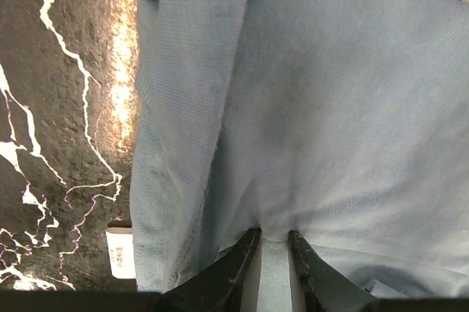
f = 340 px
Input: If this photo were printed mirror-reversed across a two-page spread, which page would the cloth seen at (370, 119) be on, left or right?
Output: Left.
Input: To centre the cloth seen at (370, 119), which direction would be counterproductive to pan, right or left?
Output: Left.
